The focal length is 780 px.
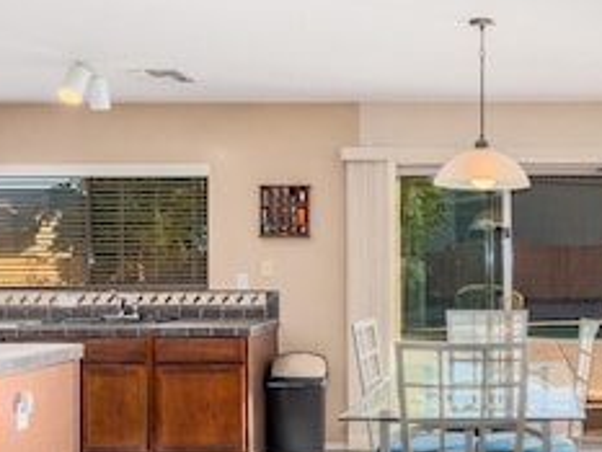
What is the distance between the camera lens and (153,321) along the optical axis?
5.69m

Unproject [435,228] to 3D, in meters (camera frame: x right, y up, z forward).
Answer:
(0.98, -0.02, 5.52)

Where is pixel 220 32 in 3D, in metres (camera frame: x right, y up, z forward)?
(-0.35, 0.93, 4.01)

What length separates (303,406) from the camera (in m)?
5.22

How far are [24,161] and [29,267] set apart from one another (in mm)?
739

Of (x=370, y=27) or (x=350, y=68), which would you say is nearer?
(x=370, y=27)

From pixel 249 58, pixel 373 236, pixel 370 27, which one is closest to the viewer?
pixel 370 27

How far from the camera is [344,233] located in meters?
5.54

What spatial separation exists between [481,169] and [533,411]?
1.10 meters

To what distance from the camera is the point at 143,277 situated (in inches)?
232

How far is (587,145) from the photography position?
5122 mm

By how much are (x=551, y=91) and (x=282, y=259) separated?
2.20m

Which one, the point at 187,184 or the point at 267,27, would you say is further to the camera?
the point at 187,184

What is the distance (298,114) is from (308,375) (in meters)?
1.83

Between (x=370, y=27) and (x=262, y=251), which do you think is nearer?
(x=370, y=27)

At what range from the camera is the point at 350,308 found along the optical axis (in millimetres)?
5449

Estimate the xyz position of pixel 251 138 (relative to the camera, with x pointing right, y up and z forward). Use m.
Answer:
(-0.30, 0.61, 5.75)

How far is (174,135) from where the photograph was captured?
5.87 metres

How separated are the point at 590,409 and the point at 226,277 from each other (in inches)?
111

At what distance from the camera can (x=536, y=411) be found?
2725 mm

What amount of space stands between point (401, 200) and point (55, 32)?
2.43 m

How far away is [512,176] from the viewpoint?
3.33 m

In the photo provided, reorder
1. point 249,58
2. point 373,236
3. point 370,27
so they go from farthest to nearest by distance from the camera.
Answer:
point 373,236 > point 249,58 > point 370,27
